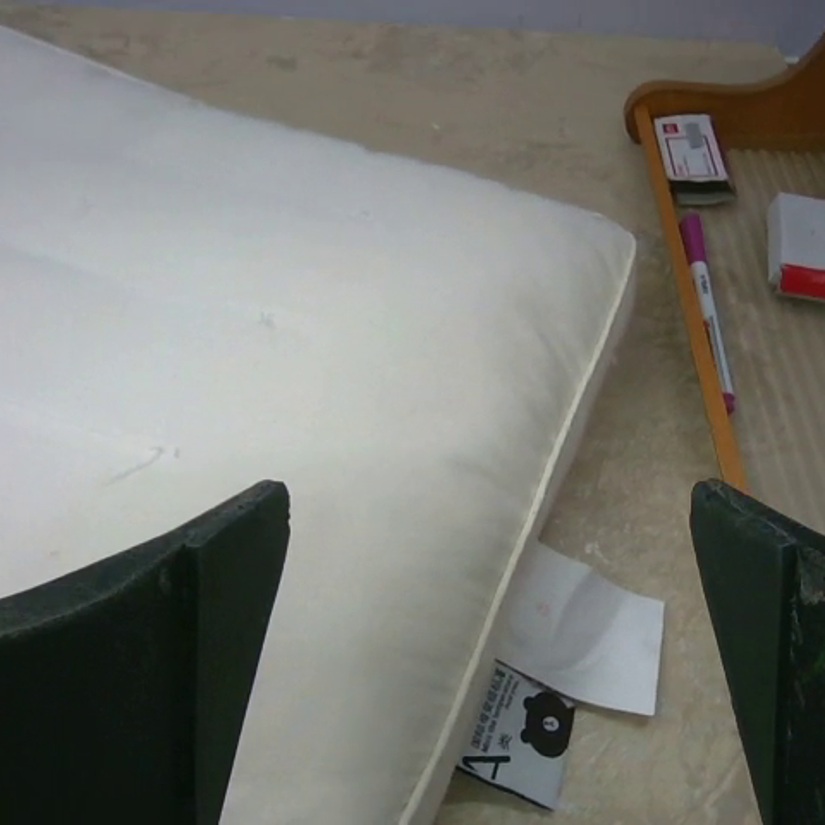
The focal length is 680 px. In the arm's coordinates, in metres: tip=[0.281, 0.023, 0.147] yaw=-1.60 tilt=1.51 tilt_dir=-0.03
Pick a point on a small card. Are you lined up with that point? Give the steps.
Small card: at (690, 152)
Spot straight below the gripper: (478, 606)
Error right in the picture ≈ 0.133 m
Error up in the picture ≈ 0.316 m
Picture right, in the arm's axes = (cos(yaw), sin(yaw)) = (cos(-1.60), sin(-1.60)) = (-0.029, -1.000)
Picture up, in the arm's axes = (-sin(yaw), cos(yaw)) = (1.000, -0.029)
Move = error right · picture right + error up · picture up = 0.133 · (-0.029, -1.000) + 0.316 · (1.000, -0.029) = (0.312, -0.142) m
Goal = tip + move = (0.281, 0.023) + (0.312, -0.142) = (0.593, -0.119) m
Distance to move = √(0.312² + (-0.142)²) = 0.343 m
Lined up (within 0.02 m)? 0.343 ≥ 0.02, so no
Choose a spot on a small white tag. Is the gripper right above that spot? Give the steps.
Small white tag: at (578, 640)
Spot straight below the gripper: (478, 606)
Error right in the picture ≈ 0.042 m
Error up in the picture ≈ 0.011 m (measured parallel to the ground, though from here the point appears below the landing spot)
Picture right, in the arm's axes = (cos(yaw), sin(yaw)) = (cos(-1.60), sin(-1.60)) = (-0.029, -1.000)
Picture up, in the arm's axes = (-sin(yaw), cos(yaw)) = (1.000, -0.029)
Move = error right · picture right + error up · picture up = 0.042 · (-0.029, -1.000) + 0.011 · (1.000, -0.029) = (0.010, -0.042) m
Goal = tip + move = (0.281, 0.023) + (0.010, -0.042) = (0.291, -0.019) m
Distance to move = √(0.010² + (-0.042)²) = 0.043 m
Lined up (within 0.02 m)? 0.043 ≥ 0.02, so no
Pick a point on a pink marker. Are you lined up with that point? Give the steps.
Pink marker: at (702, 301)
Spot straight below the gripper: (478, 606)
Error right in the picture ≈ 0.121 m
Error up in the picture ≈ 0.193 m
Picture right, in the arm's axes = (cos(yaw), sin(yaw)) = (cos(-1.60), sin(-1.60)) = (-0.029, -1.000)
Picture up, in the arm's axes = (-sin(yaw), cos(yaw)) = (1.000, -0.029)
Move = error right · picture right + error up · picture up = 0.121 · (-0.029, -1.000) + 0.193 · (1.000, -0.029) = (0.189, -0.127) m
Goal = tip + move = (0.281, 0.023) + (0.189, -0.127) = (0.470, -0.104) m
Distance to move = √(0.189² + (-0.127)²) = 0.228 m
Lined up (within 0.02 m)? 0.228 ≥ 0.02, so no
